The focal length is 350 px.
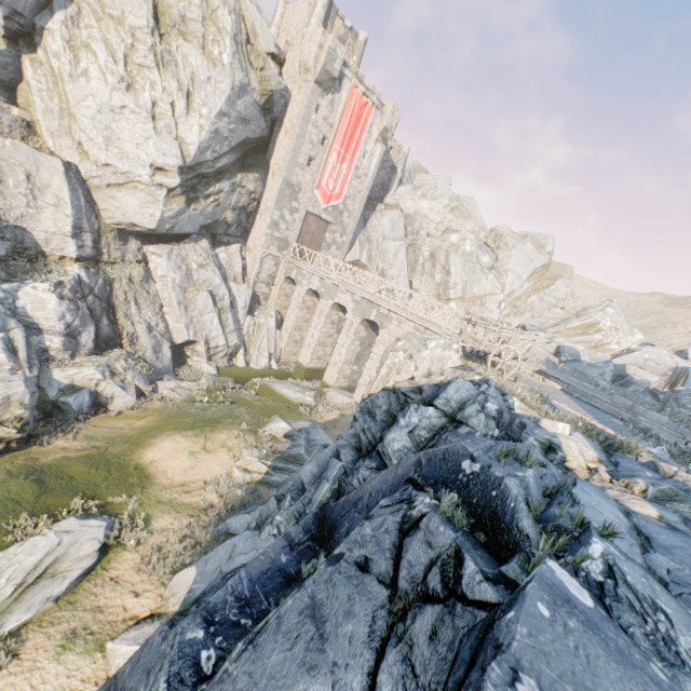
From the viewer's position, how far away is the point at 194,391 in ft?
59.5

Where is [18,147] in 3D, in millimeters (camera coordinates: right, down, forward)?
(-15627, -9480, 16531)

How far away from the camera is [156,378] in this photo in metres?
19.2

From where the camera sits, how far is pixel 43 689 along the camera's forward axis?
6629 millimetres

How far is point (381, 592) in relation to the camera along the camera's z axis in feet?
10.5

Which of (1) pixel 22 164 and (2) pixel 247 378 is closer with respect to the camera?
(1) pixel 22 164

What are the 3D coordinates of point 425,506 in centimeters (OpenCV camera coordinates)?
(93, 187, 400)

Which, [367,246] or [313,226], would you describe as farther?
[367,246]

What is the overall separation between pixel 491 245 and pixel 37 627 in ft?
143

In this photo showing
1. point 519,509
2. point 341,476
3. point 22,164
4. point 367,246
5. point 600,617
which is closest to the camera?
point 600,617

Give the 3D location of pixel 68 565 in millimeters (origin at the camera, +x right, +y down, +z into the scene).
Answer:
(-7026, 5574, 8766)

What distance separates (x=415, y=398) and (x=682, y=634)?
6380 mm

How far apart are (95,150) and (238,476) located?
60.8 feet

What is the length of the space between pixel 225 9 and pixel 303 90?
20.1ft

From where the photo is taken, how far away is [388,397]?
9219mm

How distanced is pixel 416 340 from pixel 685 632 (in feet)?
28.9

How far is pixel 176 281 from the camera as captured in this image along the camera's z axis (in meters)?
21.7

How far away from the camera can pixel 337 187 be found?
94.8 feet

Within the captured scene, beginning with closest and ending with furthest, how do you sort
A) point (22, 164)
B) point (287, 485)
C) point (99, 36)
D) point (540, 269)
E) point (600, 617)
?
point (600, 617) → point (287, 485) → point (22, 164) → point (99, 36) → point (540, 269)

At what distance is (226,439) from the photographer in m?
14.8

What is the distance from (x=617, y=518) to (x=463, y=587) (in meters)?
2.50

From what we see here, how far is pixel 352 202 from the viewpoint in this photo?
30.9m

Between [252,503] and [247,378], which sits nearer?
[252,503]
